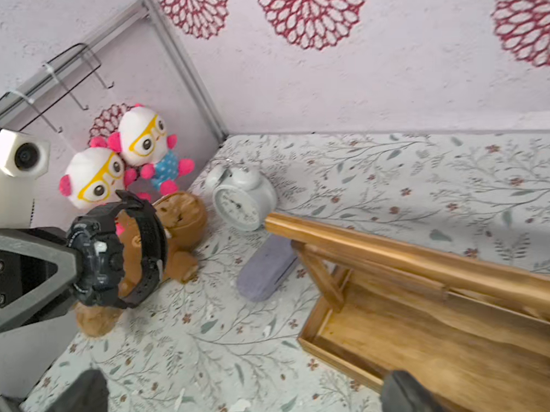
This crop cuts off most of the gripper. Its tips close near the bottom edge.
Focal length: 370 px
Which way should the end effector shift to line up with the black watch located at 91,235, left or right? That's left.
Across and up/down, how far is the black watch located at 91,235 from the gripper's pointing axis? Shift 105 mm to the left and 51 mm down.
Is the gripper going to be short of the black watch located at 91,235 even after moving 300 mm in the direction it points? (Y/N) N
